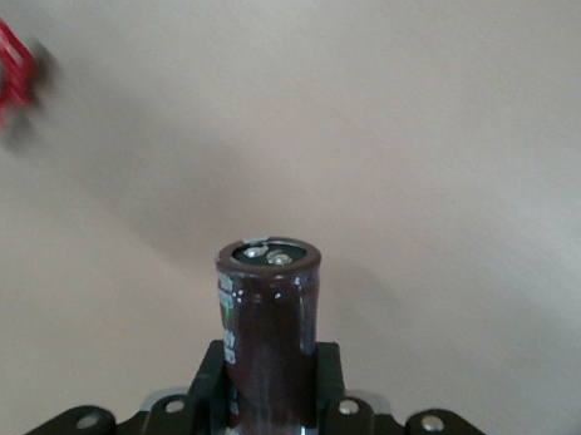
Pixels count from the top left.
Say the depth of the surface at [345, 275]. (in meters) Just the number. 0.235
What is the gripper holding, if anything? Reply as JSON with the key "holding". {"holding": "dark brown cylindrical capacitor"}
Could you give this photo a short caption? Capacitor gripped above a pale surface
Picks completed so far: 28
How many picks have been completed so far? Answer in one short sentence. So far, 28 picks have been completed.
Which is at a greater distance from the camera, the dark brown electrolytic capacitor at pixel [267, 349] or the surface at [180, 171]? surface at [180, 171]
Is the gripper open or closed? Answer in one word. Closed
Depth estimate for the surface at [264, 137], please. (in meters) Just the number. 0.223
